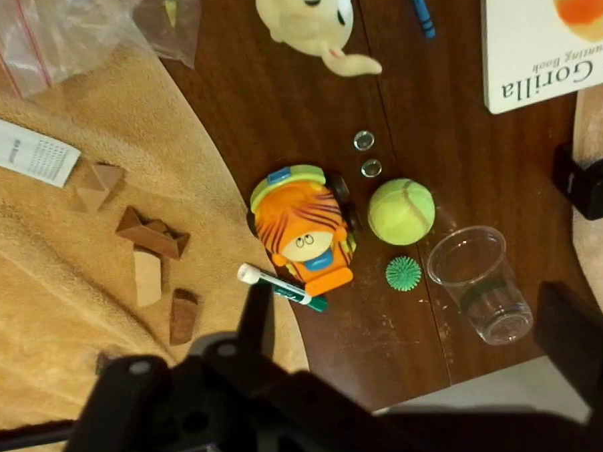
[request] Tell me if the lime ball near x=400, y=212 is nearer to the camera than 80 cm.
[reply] Yes.
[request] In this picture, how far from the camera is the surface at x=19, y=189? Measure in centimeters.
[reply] 41.6 cm.
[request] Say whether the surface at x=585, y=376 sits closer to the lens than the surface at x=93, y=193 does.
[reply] Yes.
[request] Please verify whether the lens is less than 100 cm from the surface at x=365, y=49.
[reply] Yes.
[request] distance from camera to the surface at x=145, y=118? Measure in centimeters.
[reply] 39.4 cm.
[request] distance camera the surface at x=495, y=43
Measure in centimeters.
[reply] 39.4 cm.
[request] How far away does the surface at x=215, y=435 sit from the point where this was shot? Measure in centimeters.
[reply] 11.5 cm.
